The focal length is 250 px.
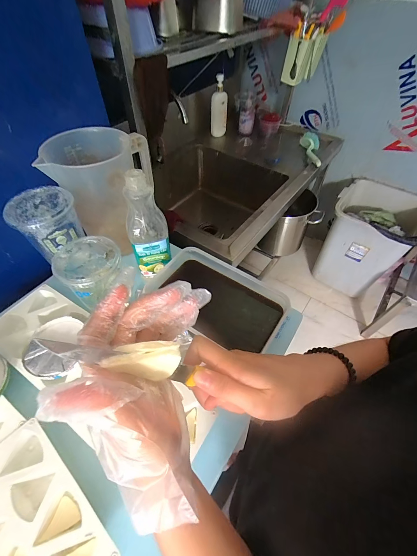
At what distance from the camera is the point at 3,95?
494mm

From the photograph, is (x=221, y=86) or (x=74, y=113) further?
(x=221, y=86)

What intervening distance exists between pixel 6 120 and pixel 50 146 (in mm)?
98

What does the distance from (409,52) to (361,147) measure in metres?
0.371

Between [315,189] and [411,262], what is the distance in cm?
85.0

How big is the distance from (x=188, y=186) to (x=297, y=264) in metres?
0.904

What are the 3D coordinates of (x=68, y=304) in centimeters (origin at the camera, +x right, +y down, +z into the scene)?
(-28.7, 5.4, 50.6)

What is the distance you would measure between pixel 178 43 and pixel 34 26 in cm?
41.9

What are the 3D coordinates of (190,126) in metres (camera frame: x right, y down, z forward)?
(-0.084, -0.703, 1.167)

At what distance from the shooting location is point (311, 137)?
1175 millimetres

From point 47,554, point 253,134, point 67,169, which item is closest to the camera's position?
point 47,554

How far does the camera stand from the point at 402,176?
1328mm

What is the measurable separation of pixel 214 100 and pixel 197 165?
287mm

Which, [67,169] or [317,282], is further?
[317,282]

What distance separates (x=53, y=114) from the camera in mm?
547

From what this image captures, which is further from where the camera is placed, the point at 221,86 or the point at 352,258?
the point at 352,258

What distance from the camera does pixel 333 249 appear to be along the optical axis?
136.2 centimetres

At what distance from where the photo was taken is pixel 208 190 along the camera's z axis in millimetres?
1298

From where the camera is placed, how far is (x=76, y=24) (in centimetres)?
45.9

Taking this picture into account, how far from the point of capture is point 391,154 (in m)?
1.284

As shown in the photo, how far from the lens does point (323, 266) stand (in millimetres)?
1465

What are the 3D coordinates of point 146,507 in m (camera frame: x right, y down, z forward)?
(-0.040, 0.151, 0.160)

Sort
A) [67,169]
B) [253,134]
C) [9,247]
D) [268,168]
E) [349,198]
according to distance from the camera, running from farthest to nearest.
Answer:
[349,198]
[253,134]
[268,168]
[9,247]
[67,169]
